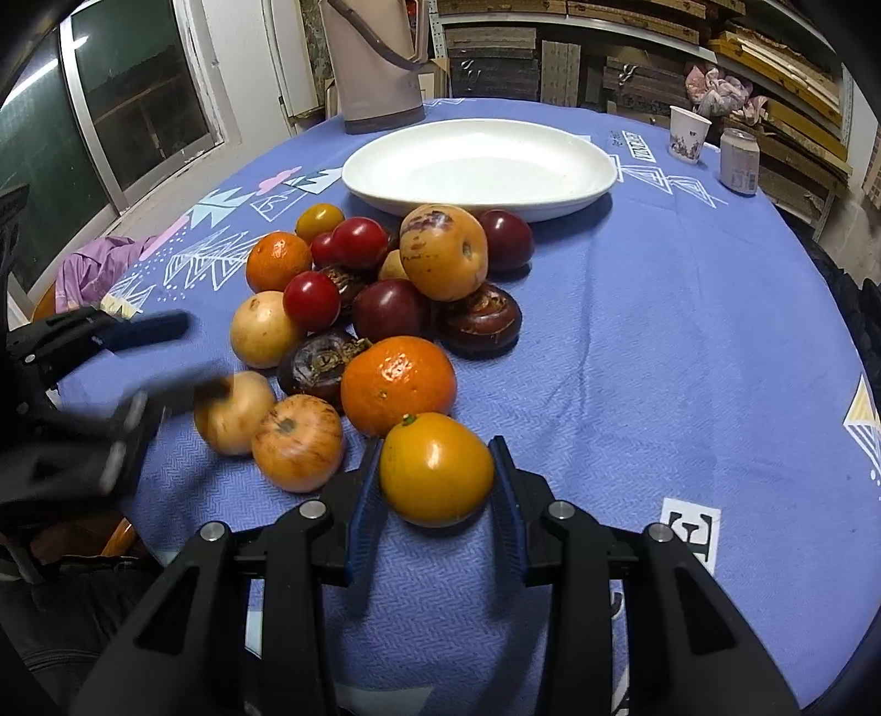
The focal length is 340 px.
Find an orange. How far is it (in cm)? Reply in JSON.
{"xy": [402, 376], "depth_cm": 12.2}
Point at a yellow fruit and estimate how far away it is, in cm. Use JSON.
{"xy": [435, 468], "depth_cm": 9.8}
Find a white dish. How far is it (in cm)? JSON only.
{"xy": [539, 172], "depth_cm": 29.1}
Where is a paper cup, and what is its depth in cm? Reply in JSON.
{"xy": [686, 140], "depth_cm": 32.2}
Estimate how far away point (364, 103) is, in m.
0.457
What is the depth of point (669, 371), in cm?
14.8
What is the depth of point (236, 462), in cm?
14.3
